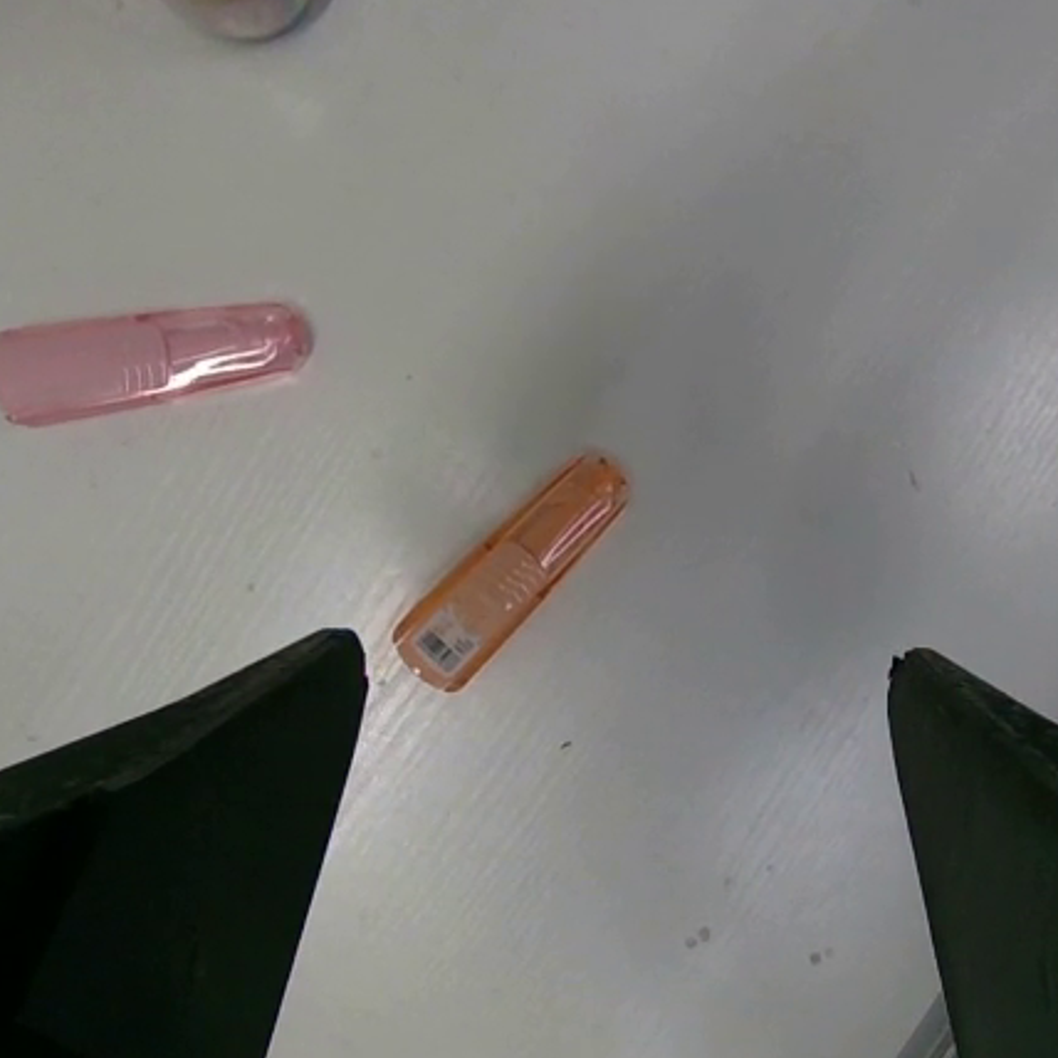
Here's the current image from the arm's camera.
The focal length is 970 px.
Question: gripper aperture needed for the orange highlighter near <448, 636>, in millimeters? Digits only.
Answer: 24

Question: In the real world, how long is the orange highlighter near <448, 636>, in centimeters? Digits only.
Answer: 8.6

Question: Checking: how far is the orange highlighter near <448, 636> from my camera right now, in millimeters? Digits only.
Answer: 287

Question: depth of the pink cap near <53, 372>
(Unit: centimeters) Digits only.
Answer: 27.1

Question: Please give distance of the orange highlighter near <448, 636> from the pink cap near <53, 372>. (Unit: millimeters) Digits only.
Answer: 133

